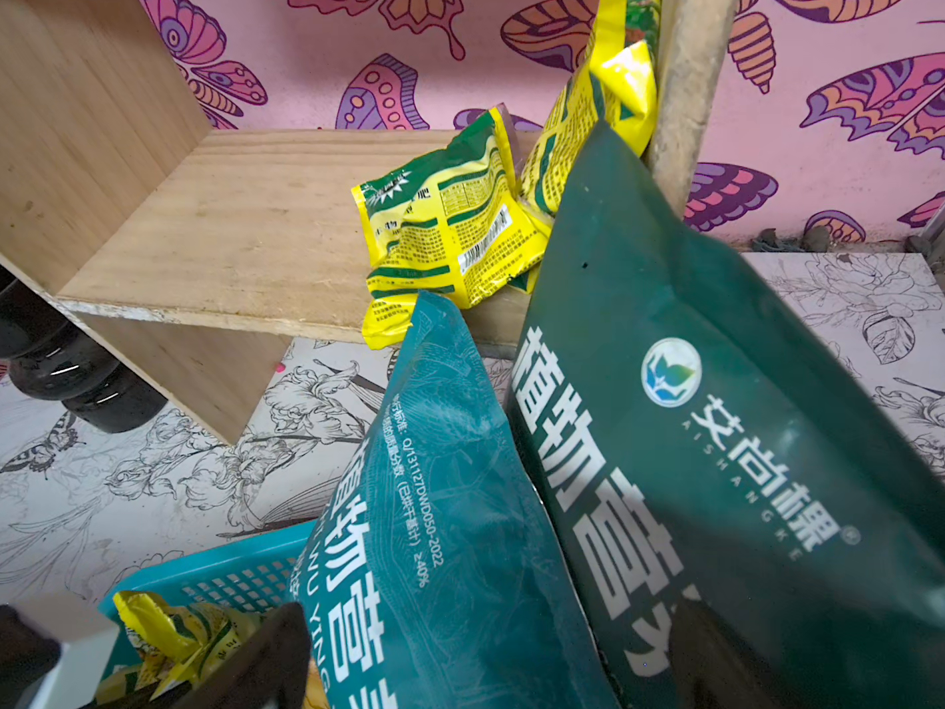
How long is a straight line from the fingertips to the teal soil bag seen at x=733, y=484?
1) 0.04 m
2) 0.02 m
3) 0.07 m
4) 0.01 m
3
What's the remaining forward stroke to the yellow-and-green plastic fertilizer bag seen at x=453, y=237?
1) 0.10 m
2) 0.13 m
3) 0.19 m
4) 0.07 m
3
Move the end effector until it points at the yellow-and-green plastic fertilizer bag seen at x=453, y=237 — how far in each direction, sideways and vertical?
1) left 0.02 m, then down 0.04 m
2) left 0.02 m, then up 0.04 m
3) right 0.02 m, then down 0.04 m
4) right 0.02 m, then up 0.04 m
2
